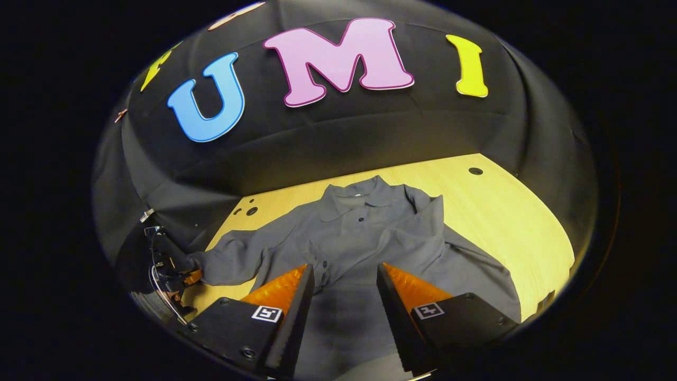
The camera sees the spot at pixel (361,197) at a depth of 0.49 metres.
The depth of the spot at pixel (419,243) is 0.28 metres.
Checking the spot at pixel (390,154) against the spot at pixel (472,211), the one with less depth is the spot at pixel (472,211).
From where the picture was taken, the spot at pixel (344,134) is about 0.48 metres away.
